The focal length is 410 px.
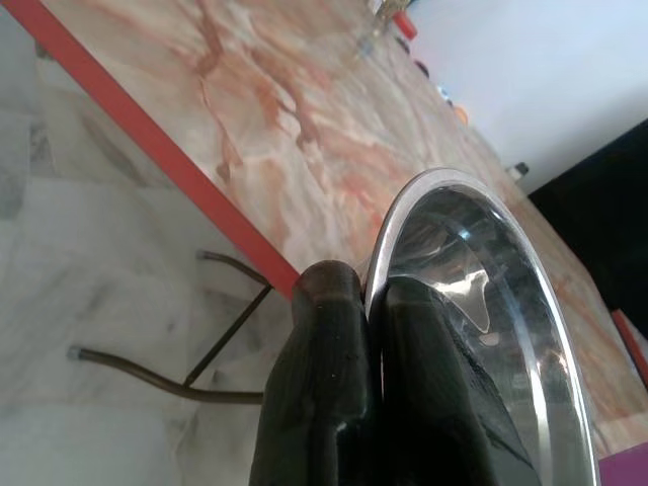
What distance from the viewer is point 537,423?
0.575ft

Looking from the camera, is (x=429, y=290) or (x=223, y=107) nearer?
(x=429, y=290)

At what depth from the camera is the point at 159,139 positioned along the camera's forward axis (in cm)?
20.5

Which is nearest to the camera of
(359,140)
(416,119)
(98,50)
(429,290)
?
(429,290)

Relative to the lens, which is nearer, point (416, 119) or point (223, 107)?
point (223, 107)

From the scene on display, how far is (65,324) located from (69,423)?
0.193m

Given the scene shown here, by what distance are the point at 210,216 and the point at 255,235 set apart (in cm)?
2.7

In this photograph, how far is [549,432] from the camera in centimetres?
17.3

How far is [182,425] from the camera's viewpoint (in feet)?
2.853

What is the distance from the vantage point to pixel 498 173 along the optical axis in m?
0.835

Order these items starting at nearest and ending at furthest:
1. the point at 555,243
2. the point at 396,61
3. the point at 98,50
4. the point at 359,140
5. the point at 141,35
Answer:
the point at 98,50, the point at 141,35, the point at 359,140, the point at 396,61, the point at 555,243

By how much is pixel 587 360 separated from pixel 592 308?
27.8 centimetres

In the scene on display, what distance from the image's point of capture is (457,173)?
0.465ft

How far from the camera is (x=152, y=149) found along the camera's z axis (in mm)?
208

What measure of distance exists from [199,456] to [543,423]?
86.1 cm

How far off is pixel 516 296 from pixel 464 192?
0.213 feet

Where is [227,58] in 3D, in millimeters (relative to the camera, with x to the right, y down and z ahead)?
(-72, -133, 292)

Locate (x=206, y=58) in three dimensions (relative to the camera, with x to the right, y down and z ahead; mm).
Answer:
(-82, -124, 272)

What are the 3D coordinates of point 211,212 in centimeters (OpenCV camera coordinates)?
(-6.1, -1.6, 21.4)

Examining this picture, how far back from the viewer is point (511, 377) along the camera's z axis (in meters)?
0.181

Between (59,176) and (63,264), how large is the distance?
25.1 cm

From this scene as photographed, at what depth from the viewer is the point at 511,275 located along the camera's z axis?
18.2 cm

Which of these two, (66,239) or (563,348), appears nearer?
(563,348)
